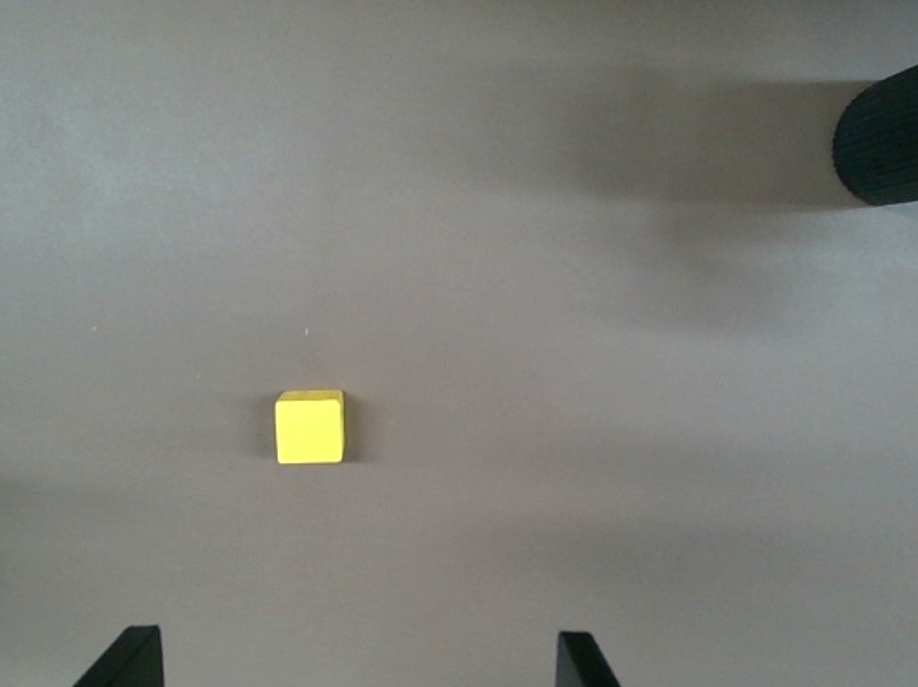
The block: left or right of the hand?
Left.
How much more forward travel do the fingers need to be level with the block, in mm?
About 353 mm.
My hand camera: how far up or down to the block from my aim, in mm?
Up: 2 mm.
